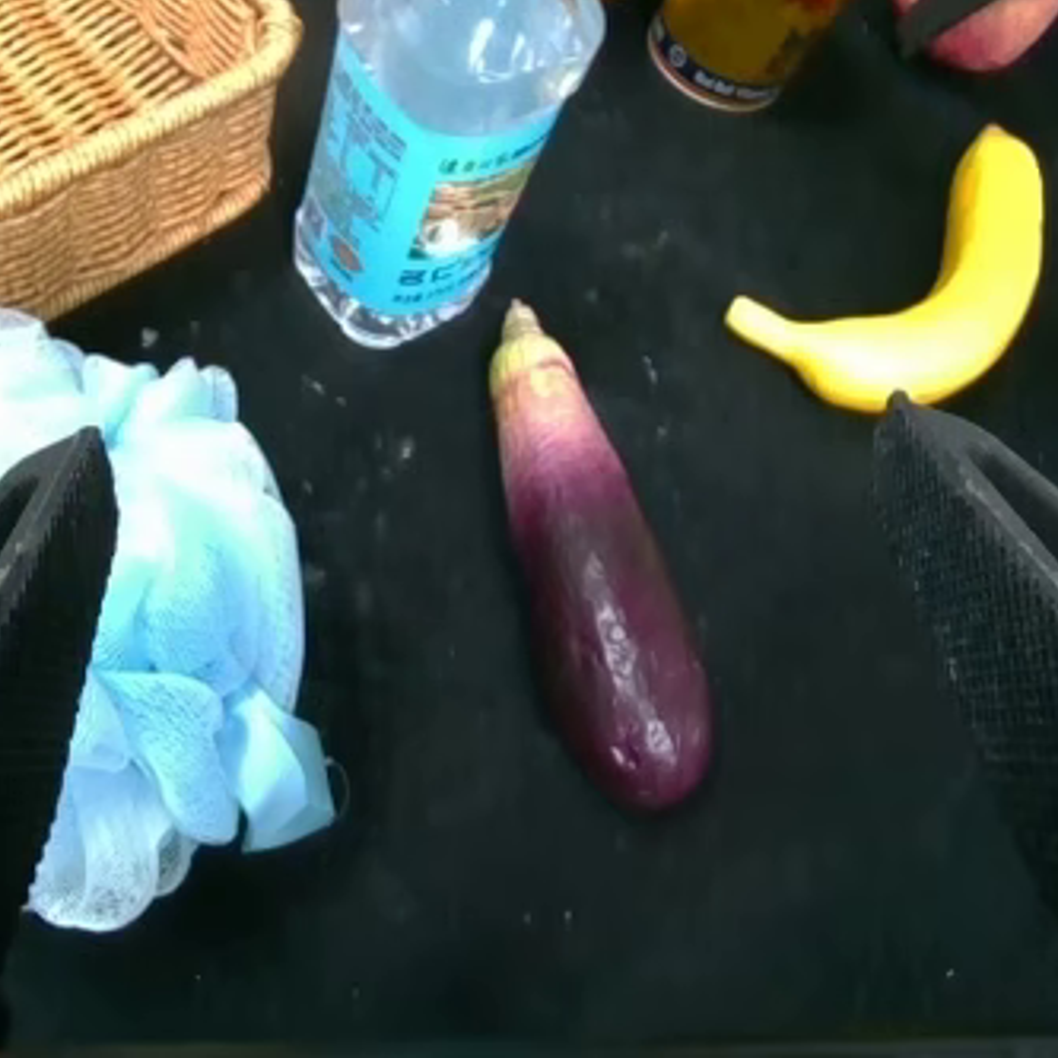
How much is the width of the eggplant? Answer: It measures about 3.7 cm.
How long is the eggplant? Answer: around 16.9 cm
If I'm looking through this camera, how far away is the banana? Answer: Around 37.2 cm.
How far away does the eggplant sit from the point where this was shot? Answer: Its depth is about 28.3 cm.
